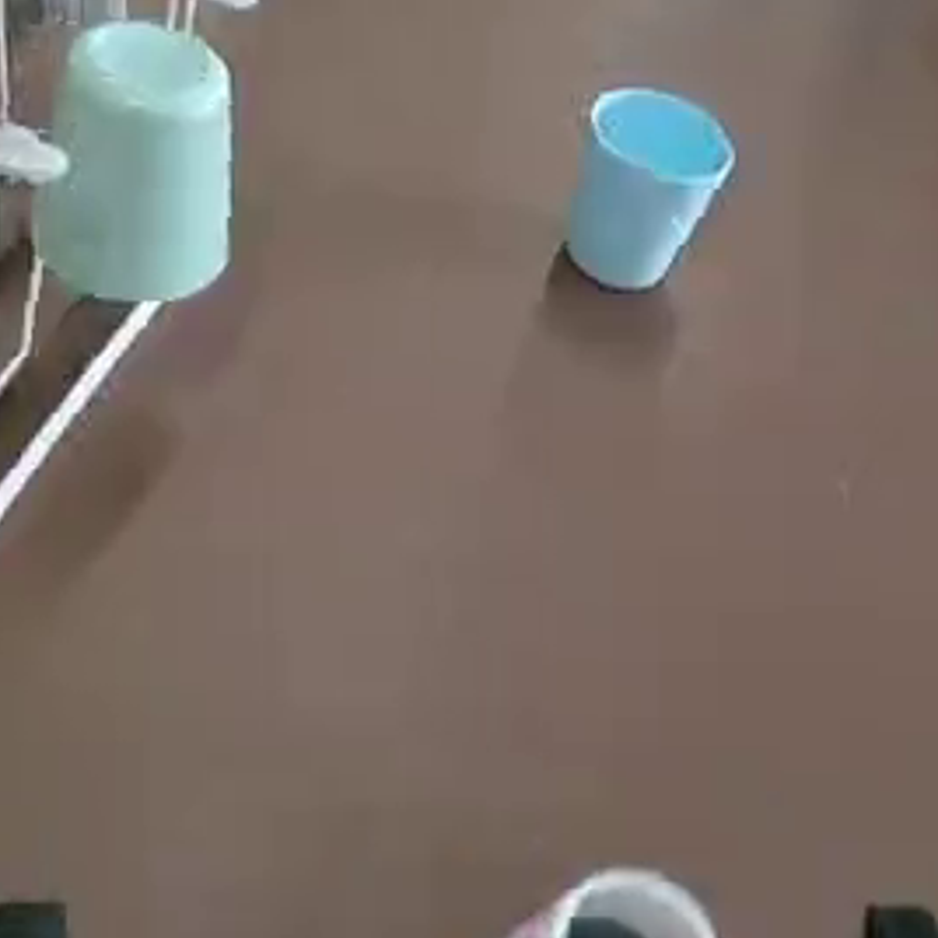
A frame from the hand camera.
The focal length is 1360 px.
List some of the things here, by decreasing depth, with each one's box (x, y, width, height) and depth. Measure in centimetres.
blue plastic cup: [567, 88, 168, 202], 73.9 cm
mint green cup: [35, 21, 196, 280], 46.8 cm

